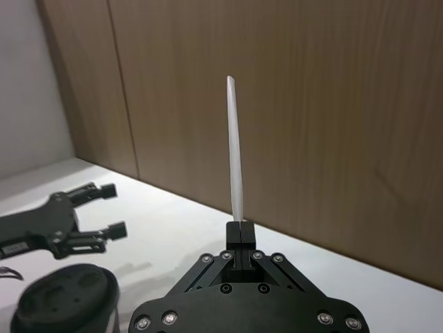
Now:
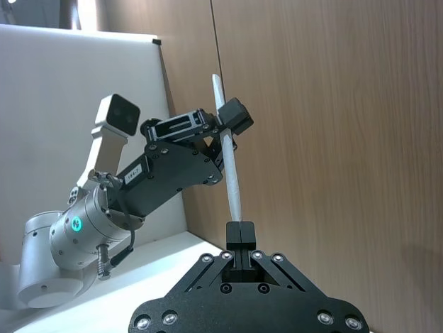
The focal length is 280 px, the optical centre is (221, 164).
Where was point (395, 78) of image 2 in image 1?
out of view
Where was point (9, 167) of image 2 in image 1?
out of view
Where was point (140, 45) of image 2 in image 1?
out of view
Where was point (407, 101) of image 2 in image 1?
[277, 13]
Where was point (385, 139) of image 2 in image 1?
[259, 50]
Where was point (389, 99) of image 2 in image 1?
[264, 11]
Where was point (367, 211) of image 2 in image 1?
[243, 118]
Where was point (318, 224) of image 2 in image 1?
[203, 135]
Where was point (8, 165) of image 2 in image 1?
out of view
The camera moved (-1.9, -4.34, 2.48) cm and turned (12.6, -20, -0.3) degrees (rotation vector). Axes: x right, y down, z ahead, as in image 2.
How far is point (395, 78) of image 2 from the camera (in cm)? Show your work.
In image 1: out of view, so can't triangulate
Depth by eye: about 33.7 cm
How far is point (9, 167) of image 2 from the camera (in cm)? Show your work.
In image 1: out of view, so can't triangulate
Depth by eye: about 71.4 cm
